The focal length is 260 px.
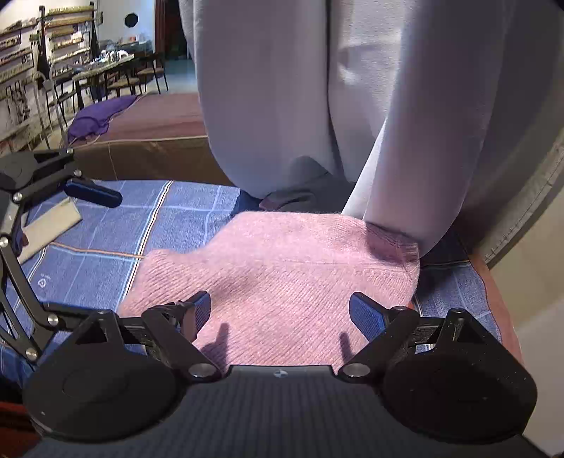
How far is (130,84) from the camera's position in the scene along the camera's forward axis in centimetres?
264.6

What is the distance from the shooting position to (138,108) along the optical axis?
1.210 metres

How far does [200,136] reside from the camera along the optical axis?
1.063m

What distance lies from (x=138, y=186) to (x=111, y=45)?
4.858 meters

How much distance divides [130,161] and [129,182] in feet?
1.424

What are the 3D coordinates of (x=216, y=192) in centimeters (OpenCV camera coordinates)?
(-18.2, -11.0, 68.6)

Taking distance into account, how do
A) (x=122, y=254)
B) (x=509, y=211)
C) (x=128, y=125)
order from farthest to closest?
(x=128, y=125)
(x=509, y=211)
(x=122, y=254)

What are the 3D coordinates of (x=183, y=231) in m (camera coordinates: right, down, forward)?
(-0.231, -0.005, 0.578)

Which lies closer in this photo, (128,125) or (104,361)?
(104,361)

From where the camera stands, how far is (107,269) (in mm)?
454

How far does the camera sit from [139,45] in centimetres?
338.6

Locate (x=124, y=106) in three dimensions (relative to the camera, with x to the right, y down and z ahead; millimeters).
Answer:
(-901, -717, 1161)

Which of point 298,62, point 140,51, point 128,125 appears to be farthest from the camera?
point 140,51

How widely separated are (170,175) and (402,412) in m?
1.258

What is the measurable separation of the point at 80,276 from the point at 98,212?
206mm

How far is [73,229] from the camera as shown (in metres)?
0.517

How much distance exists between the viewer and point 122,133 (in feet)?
3.270

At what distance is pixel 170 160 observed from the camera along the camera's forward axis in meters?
1.081

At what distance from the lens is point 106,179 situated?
40.20 inches

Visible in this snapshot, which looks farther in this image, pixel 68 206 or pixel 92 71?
pixel 92 71

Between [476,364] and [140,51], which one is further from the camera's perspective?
[140,51]

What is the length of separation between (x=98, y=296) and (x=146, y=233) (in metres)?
0.187

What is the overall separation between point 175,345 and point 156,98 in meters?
1.735
